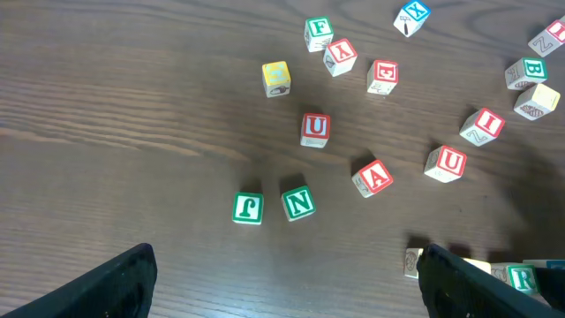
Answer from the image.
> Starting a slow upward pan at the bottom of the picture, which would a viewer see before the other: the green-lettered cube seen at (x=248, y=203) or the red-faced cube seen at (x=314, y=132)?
the green-lettered cube
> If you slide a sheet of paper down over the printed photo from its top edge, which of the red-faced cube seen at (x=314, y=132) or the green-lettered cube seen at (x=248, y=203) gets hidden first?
the red-faced cube
